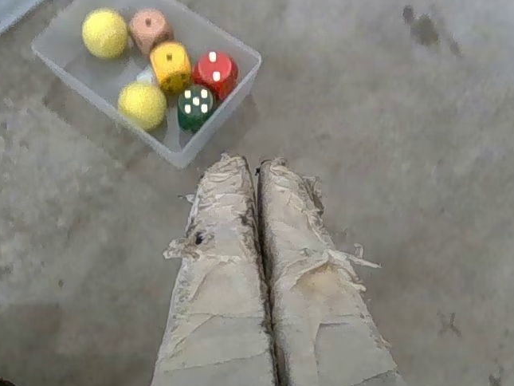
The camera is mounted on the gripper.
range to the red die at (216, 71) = 68 centimeters
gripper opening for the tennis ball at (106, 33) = 6 centimeters
